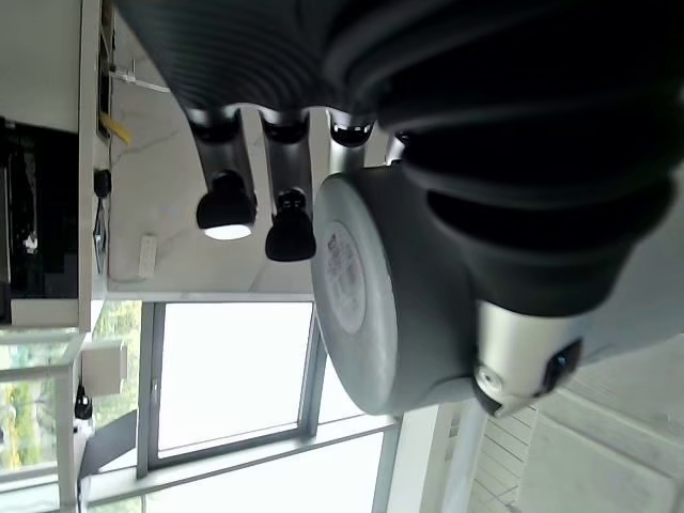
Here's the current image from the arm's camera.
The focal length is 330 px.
**Please tell me whether the point at column 183, row 230 or the point at column 565, row 437 is farther from the camera.**
the point at column 183, row 230

**The point at column 558, row 408 is how far from the point at column 154, row 37? Round it.**
177 cm

**Which has the larger distance to the camera, the point at column 364, row 360 or the point at column 558, row 408?**
the point at column 558, row 408

**Quick one: depth of the point at column 52, row 269? Round it.**
106 cm

**How far is the point at column 154, row 37 from me, looking through this camera? Round it.**
7 cm

**How far is the point at column 213, row 374 located from the point at column 52, row 269? Round it.**
138 cm

**Can you tell how far the point at column 213, row 374 is from the camera? Round it.**
226 cm

